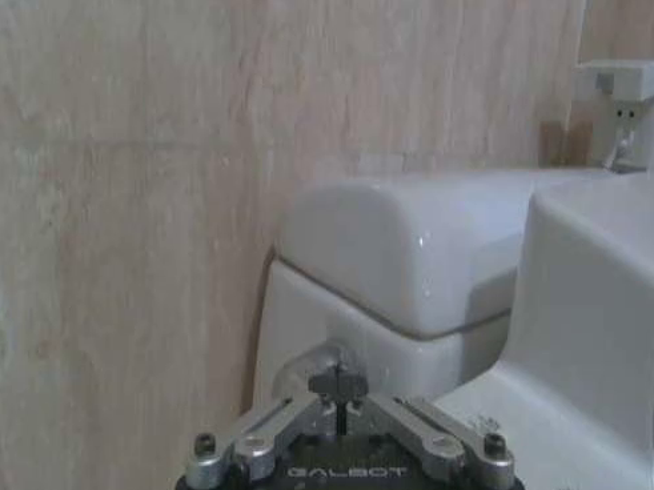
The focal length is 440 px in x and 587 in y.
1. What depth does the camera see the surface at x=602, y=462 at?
0.215 m
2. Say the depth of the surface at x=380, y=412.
0.163 m
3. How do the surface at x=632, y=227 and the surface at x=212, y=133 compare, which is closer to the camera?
the surface at x=632, y=227
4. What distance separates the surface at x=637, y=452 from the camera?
0.213 m
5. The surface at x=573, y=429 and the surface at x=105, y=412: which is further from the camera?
the surface at x=105, y=412
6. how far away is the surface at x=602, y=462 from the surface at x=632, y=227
0.095 m
